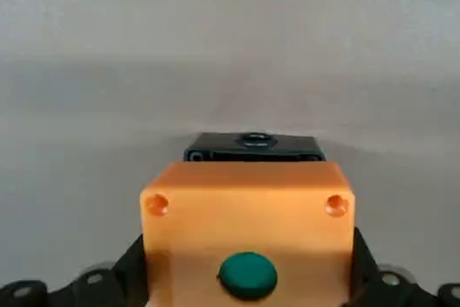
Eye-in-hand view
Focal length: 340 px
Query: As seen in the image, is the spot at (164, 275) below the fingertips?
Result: yep
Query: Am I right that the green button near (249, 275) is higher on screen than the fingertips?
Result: nope
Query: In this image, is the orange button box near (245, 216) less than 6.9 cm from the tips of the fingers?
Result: yep
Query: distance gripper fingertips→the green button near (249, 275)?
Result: roughly 3.6 cm
